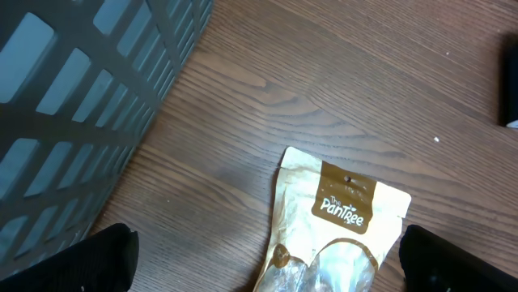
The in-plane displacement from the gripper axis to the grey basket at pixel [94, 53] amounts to 7.1 centimetres to the left and 5.9 centimetres up.
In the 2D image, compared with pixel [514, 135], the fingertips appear lower.
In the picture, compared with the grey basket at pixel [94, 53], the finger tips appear lower.
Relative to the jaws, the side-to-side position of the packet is 8.6 centimetres to the right.
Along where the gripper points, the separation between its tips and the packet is 14.8 centimetres.
